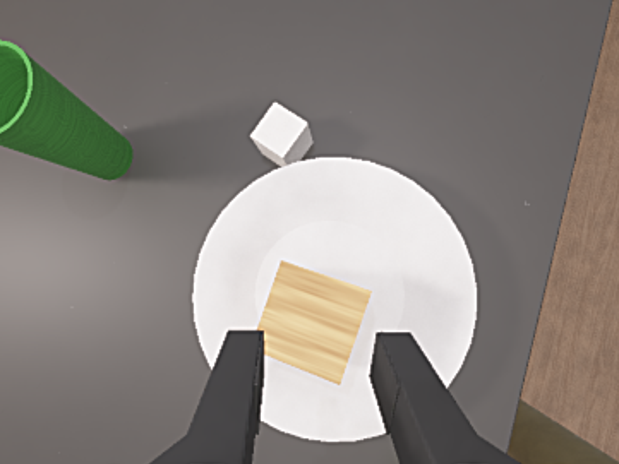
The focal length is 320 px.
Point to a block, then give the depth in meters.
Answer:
(312, 321), 0.196 meters

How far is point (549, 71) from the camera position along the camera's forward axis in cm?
27.3

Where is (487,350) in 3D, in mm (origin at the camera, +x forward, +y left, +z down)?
(237, -134, 91)

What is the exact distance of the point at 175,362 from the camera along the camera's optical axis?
268mm

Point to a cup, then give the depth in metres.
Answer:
[42, 117], 0.218 metres

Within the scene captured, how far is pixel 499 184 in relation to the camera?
0.26 meters

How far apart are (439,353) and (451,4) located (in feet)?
0.94

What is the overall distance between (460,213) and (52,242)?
37.6 cm

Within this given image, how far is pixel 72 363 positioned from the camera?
0.921 feet

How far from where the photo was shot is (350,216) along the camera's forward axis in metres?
0.27

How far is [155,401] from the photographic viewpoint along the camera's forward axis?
0.26m

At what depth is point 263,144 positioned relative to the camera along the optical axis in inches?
10.24

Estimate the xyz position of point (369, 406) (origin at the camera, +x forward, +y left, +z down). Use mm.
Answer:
(225, -44, 131)

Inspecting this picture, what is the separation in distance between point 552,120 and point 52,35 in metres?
0.48

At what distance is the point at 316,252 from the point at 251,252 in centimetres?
5.5

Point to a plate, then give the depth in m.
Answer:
[348,243], 0.264 m

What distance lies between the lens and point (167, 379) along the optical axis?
10.46 inches
